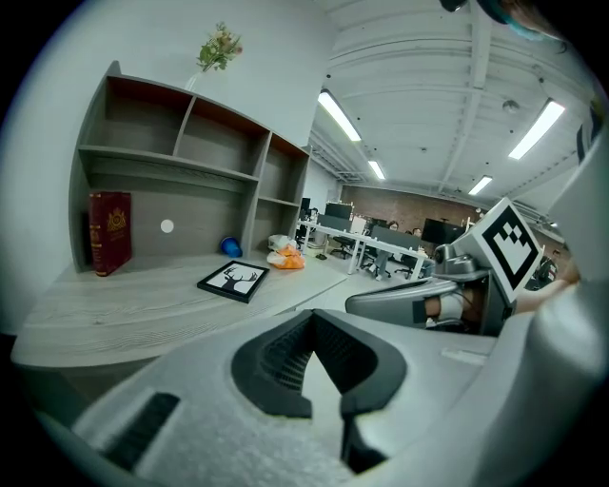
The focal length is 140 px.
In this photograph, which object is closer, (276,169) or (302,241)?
(276,169)

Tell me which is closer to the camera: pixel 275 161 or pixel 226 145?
pixel 226 145

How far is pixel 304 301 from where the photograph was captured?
401mm

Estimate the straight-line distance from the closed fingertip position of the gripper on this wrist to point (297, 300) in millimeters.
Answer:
303

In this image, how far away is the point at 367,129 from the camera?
2293mm

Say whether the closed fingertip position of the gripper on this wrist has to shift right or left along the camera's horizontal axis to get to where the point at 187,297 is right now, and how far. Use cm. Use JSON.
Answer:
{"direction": "left", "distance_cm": 29.5}

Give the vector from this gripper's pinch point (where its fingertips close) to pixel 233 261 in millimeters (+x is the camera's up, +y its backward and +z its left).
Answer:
(-22, -395, 291)

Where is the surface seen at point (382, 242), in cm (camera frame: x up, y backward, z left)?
(-1.4, -228.9, -125.4)

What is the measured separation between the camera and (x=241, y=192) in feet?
1.936

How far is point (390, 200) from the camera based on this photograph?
4570 millimetres

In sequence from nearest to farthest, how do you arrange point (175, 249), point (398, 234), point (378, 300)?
point (378, 300), point (175, 249), point (398, 234)

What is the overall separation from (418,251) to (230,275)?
2.529 m

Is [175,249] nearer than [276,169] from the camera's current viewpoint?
Yes

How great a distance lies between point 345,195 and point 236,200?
5464 millimetres

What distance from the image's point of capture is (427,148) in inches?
84.18

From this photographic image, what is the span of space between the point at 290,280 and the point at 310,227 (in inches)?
112.28

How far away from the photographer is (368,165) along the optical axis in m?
3.791

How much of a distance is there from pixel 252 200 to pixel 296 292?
390mm

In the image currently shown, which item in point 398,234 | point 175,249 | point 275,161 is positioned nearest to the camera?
point 175,249

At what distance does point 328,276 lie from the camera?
60.3 centimetres

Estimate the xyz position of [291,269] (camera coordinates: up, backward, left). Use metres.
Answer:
(-0.120, -0.593, 0.070)

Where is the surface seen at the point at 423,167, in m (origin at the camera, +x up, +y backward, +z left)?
(1.910, -2.890, -2.997)

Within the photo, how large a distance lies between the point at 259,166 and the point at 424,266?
382.2 centimetres

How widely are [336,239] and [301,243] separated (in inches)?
37.35

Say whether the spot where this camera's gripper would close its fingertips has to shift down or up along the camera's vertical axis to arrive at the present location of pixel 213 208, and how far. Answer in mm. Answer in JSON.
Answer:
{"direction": "up", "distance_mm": 189}

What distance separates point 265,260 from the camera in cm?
62.5

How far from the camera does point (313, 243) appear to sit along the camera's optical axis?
3393mm
